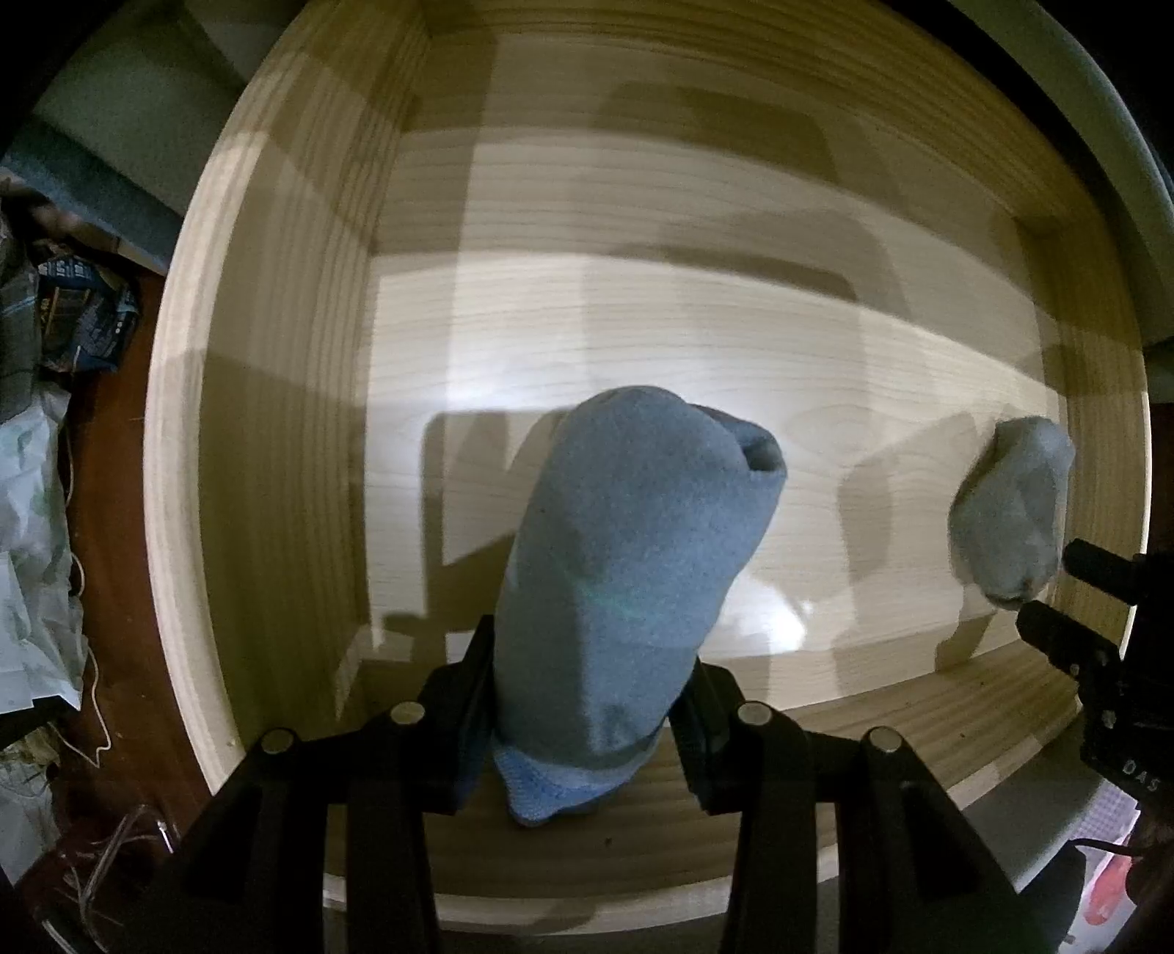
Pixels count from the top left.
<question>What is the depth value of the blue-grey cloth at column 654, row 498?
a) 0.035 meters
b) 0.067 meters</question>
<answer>b</answer>
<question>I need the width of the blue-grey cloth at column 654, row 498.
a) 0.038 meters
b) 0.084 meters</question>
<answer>a</answer>
